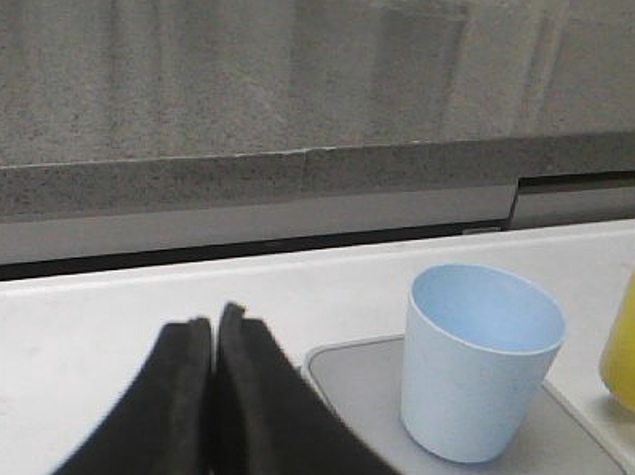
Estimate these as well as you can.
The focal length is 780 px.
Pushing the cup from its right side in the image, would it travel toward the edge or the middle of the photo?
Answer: the middle
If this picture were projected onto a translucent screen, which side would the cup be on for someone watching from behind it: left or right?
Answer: left
